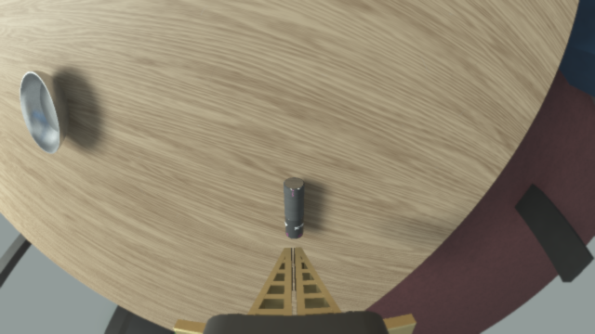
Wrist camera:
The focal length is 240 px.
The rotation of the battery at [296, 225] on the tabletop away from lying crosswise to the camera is 90°.
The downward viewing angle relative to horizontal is 58°.
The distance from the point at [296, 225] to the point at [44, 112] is 11 inches.
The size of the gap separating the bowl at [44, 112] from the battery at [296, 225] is 8 inches.
